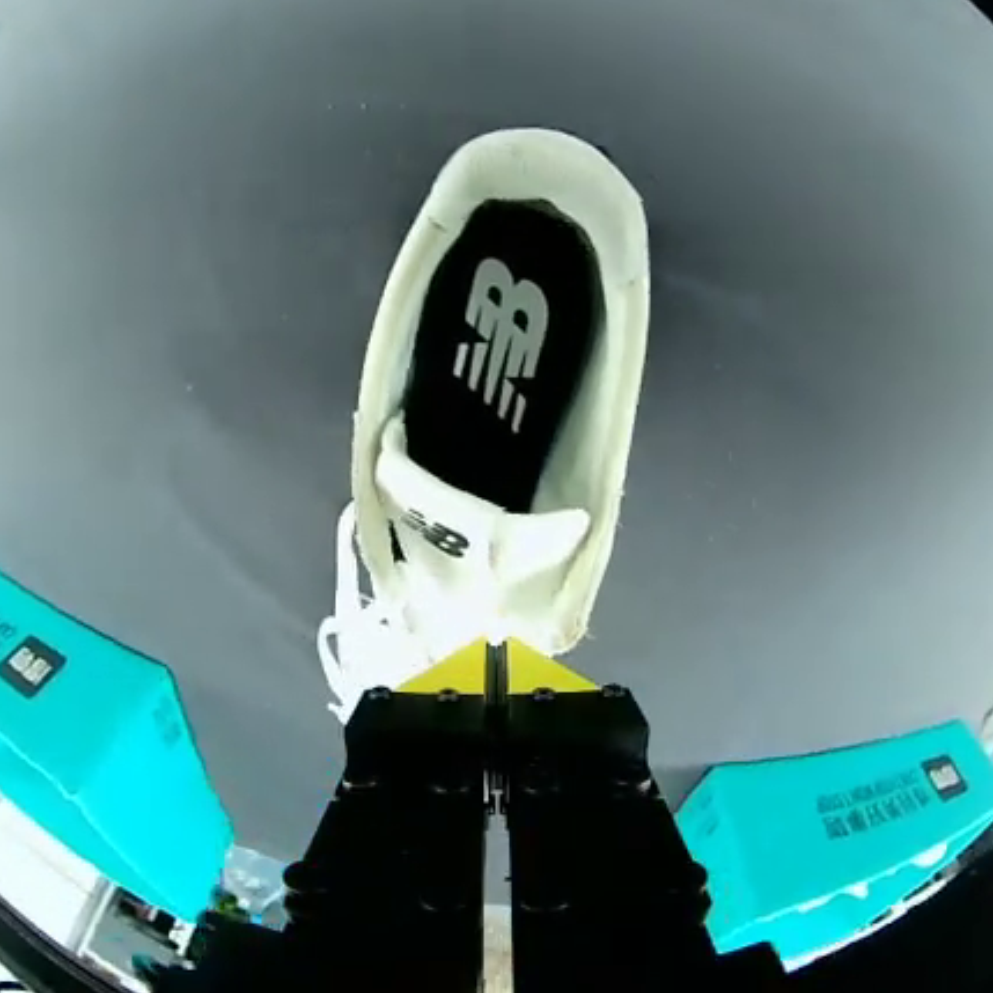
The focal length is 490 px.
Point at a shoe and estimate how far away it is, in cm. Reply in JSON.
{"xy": [505, 359], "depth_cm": 17.4}
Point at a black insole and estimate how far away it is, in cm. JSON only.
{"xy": [510, 313], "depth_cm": 16.8}
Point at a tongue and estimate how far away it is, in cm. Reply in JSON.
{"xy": [468, 547], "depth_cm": 11.4}
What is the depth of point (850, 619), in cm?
24.8
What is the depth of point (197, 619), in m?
0.262
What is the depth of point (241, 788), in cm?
32.6
